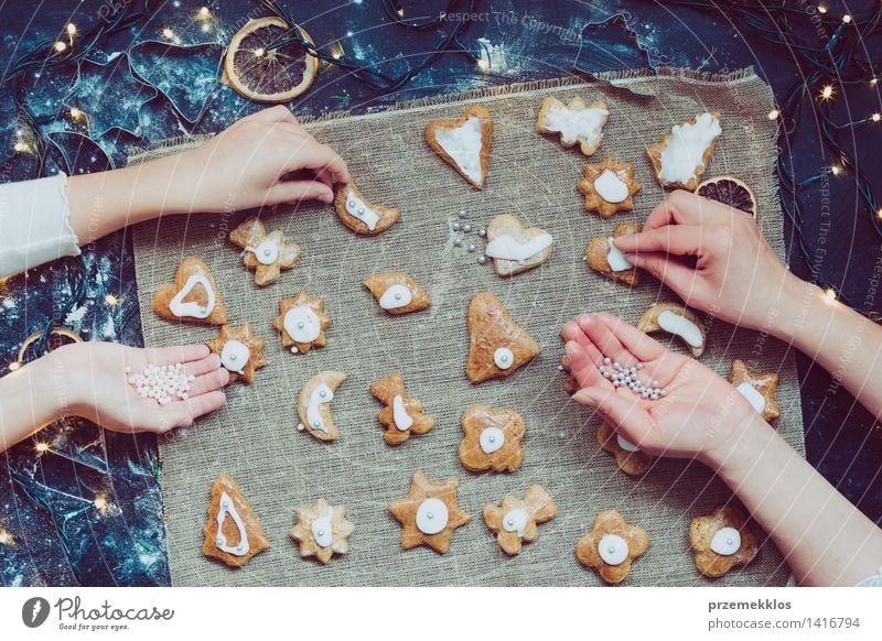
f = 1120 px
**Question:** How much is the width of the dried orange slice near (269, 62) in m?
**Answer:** Just about 0.069 meters.

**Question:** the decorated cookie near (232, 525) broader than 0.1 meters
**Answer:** No

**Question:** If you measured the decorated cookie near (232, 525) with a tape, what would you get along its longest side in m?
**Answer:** I'd say 0.069 meters.

